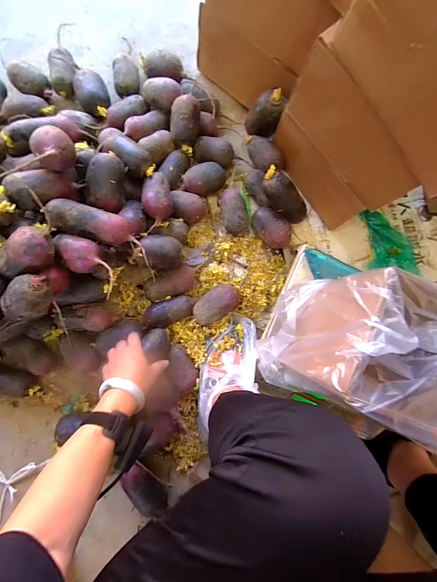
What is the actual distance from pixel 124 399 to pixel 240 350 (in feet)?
0.819

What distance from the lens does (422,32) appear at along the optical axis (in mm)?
291

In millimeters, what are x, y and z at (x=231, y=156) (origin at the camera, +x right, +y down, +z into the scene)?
(30, -312, 641)

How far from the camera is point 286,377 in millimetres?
430

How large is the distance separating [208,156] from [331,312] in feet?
1.482

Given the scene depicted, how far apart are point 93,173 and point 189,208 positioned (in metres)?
0.191

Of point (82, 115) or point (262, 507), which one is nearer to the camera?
point (262, 507)

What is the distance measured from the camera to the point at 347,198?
0.549m

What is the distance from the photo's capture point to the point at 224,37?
56.8 centimetres

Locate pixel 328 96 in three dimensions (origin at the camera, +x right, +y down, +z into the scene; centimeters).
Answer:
(17.3, -30.6, 43.4)

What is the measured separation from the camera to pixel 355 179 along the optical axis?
1.647 ft

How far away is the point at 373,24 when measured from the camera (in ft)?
1.056

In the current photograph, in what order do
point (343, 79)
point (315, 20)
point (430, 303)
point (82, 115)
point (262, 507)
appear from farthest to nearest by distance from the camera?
point (82, 115)
point (315, 20)
point (343, 79)
point (430, 303)
point (262, 507)

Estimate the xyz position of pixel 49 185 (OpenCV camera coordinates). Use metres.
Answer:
(-0.297, -0.185, 0.488)

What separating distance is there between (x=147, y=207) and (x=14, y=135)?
0.293 m

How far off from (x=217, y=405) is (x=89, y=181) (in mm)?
456

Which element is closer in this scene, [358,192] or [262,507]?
[262,507]

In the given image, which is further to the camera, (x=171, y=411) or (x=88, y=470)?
(x=171, y=411)

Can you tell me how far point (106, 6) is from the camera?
69.0 cm

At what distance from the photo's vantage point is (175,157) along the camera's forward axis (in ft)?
1.987

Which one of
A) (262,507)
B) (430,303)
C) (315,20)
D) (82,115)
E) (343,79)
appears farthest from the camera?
(82,115)

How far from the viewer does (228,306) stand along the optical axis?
0.577 metres

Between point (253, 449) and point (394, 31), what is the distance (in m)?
0.458
